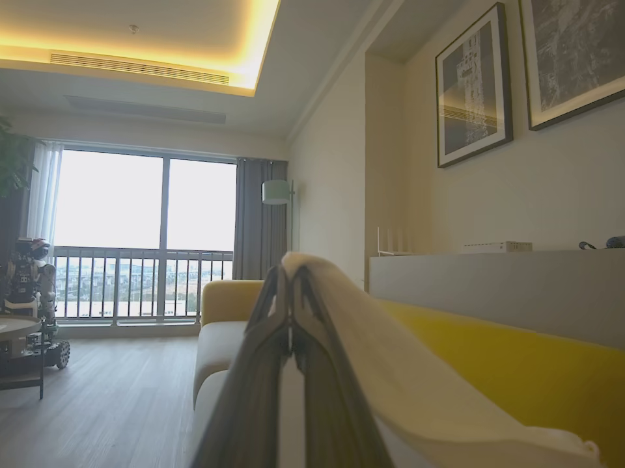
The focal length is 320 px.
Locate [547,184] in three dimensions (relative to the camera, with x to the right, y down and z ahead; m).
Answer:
(0.832, -0.174, 1.178)

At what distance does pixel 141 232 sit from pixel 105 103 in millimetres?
1373

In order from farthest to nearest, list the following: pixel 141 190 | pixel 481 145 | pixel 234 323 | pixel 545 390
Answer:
pixel 141 190 > pixel 234 323 > pixel 481 145 > pixel 545 390

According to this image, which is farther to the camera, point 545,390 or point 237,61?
point 237,61

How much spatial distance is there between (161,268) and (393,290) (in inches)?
112.69

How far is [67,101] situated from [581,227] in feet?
13.078

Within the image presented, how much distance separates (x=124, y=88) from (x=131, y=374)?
8.144 feet

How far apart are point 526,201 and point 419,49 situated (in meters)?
1.190

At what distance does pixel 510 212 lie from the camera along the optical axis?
131.4cm

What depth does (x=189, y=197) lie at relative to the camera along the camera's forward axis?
12.067 feet

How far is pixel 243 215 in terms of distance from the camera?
12.200ft

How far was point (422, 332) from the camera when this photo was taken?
97.3cm

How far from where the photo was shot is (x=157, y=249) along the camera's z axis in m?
3.515

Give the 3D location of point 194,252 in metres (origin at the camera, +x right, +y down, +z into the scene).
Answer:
(-1.382, 0.217, 3.644)

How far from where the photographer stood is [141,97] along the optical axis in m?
2.928

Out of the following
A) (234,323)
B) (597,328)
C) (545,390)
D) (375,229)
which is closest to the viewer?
(545,390)

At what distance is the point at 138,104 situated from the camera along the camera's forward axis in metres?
3.064

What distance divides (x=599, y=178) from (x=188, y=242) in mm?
3511

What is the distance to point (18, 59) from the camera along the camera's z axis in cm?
235.9

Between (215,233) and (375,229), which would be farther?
(215,233)

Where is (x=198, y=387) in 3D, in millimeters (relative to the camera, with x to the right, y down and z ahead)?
(-540, 732, 1441)

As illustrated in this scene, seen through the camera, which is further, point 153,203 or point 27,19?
point 153,203

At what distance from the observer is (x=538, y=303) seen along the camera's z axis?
0.901m
